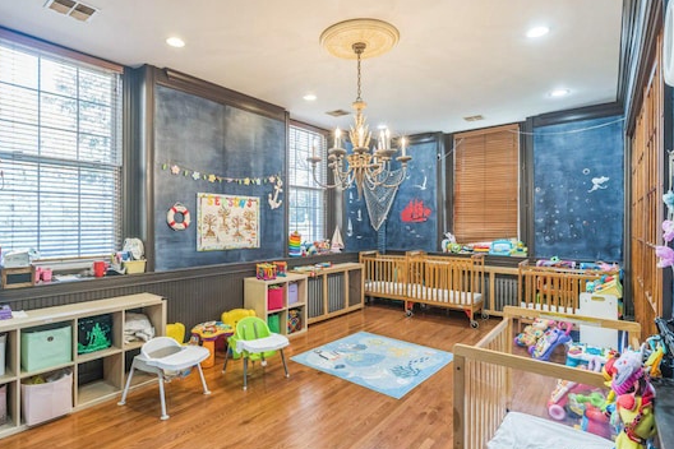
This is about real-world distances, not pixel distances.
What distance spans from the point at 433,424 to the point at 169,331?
2.30 meters

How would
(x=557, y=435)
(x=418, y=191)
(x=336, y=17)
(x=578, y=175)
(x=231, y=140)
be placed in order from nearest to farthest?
(x=557, y=435), (x=336, y=17), (x=231, y=140), (x=578, y=175), (x=418, y=191)

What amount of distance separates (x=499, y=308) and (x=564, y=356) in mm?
1337

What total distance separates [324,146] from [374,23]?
305 centimetres

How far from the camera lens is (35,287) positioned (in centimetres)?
252

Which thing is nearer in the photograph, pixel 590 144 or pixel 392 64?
pixel 392 64

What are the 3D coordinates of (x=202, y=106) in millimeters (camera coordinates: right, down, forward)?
(-1359, -1184, 3654)

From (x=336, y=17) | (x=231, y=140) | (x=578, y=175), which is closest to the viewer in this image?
(x=336, y=17)

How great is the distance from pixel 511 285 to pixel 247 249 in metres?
3.42

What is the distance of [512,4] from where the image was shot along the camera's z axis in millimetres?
2400

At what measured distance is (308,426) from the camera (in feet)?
7.63

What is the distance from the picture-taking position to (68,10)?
92.0 inches

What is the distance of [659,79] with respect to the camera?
5.66 ft

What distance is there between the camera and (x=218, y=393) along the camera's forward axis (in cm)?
274

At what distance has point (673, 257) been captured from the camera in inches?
46.5

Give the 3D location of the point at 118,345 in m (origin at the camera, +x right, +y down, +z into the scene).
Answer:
(-1.65, 0.91, 2.69)

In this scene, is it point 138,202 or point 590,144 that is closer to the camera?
point 138,202

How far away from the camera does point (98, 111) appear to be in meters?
3.10

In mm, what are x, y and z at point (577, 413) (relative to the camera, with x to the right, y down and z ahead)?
(1601, 1269, 2550)

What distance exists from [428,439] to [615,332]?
7.11ft

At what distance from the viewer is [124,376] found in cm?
274

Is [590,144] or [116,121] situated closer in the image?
[116,121]

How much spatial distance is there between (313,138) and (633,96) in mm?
3600
